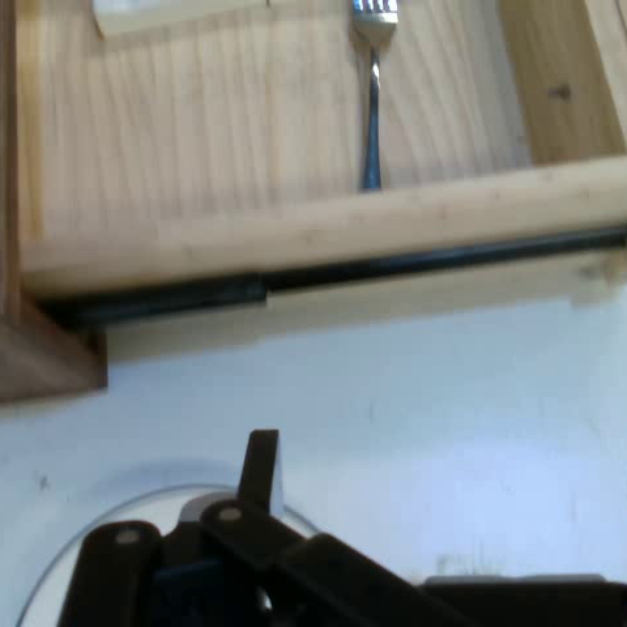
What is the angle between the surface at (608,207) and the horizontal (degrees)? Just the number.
89
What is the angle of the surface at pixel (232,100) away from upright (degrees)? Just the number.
86
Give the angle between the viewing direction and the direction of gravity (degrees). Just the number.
20
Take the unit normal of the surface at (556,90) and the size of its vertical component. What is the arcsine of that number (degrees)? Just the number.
8
